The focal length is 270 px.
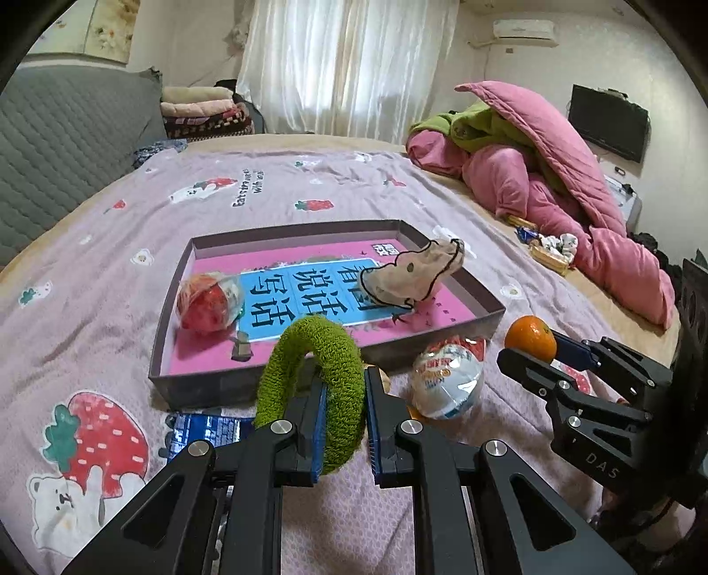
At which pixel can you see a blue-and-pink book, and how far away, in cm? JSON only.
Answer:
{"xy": [309, 291], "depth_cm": 27.8}

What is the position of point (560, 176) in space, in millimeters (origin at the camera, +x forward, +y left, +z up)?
(505, -560, 337)

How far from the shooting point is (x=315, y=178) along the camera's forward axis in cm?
61.5

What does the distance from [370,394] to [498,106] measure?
2.747ft

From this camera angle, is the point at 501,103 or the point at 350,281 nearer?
the point at 350,281

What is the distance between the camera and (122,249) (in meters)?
0.295

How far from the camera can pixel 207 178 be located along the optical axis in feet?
1.841

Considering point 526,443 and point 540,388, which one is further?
point 526,443

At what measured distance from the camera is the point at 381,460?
65 mm

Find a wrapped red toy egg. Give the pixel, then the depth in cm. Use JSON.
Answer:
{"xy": [208, 301], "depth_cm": 18.8}

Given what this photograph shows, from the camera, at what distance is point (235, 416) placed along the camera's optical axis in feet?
0.537

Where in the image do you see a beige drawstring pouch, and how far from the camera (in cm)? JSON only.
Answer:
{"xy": [411, 276], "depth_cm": 23.0}

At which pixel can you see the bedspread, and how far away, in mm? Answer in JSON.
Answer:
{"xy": [266, 194], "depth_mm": 505}

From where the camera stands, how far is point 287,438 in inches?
2.77

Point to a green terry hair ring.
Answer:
(309, 375)

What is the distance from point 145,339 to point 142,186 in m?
0.565

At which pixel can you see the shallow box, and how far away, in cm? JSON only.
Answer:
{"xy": [413, 348], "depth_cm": 20.6}

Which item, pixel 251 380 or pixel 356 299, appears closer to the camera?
pixel 251 380

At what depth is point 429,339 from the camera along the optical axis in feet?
0.674

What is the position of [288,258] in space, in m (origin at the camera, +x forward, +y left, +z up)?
(0.331, 0.076, 0.055)

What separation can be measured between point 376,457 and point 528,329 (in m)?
0.131

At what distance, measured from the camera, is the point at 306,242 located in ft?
1.180

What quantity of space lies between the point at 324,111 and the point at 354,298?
2744mm
